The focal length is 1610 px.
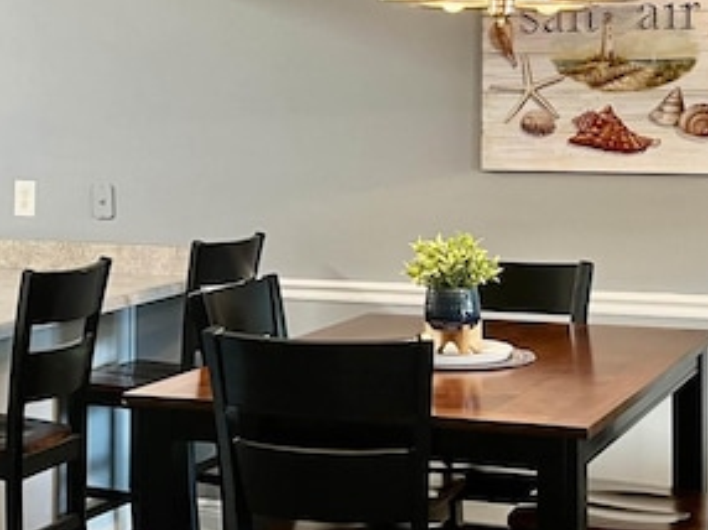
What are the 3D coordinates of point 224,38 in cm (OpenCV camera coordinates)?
(-41, -71, 503)

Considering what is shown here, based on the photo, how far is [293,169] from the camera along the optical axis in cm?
498

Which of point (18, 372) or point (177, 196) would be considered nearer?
point (18, 372)

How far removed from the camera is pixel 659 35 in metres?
4.56

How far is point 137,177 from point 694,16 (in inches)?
71.2

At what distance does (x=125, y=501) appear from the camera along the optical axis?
4457mm

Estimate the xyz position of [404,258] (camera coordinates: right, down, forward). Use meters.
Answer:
(0.15, -0.02, 4.89)

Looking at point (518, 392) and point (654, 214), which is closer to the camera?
point (518, 392)

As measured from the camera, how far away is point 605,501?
11.1 feet

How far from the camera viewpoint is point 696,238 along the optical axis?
15.1 ft

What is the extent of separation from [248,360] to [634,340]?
4.54ft

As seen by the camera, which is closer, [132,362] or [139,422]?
[139,422]

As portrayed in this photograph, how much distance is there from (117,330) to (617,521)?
2.17 metres

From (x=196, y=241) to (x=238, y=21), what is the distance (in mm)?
727

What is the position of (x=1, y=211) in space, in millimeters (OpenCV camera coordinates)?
(-1183, -177, 5318)

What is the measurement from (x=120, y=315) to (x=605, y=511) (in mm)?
2121

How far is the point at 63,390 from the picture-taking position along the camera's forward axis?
379cm

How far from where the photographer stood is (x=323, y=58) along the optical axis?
492 centimetres

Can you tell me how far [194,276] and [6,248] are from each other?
1.13 m

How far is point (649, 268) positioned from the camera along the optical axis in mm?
4648

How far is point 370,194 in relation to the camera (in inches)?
193
